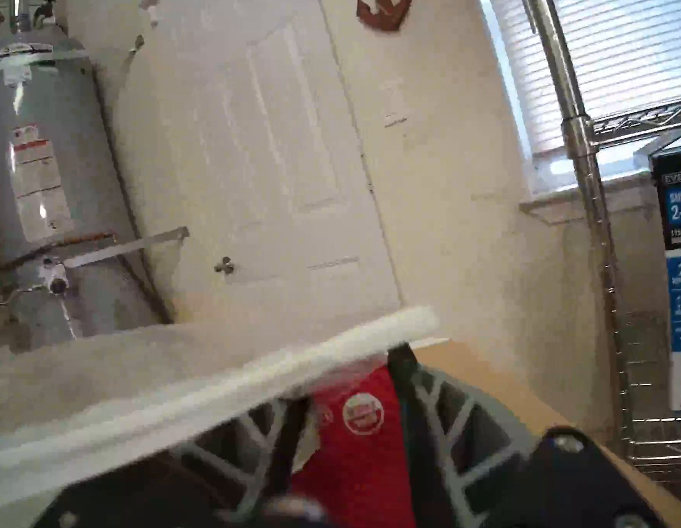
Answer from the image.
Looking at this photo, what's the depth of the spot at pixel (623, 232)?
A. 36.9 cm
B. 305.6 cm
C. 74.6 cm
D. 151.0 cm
C.
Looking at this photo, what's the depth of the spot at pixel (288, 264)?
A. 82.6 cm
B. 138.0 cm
B.
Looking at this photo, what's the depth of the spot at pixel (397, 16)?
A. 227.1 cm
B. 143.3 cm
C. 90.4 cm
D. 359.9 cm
C.
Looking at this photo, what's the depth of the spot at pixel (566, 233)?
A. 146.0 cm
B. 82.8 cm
B.
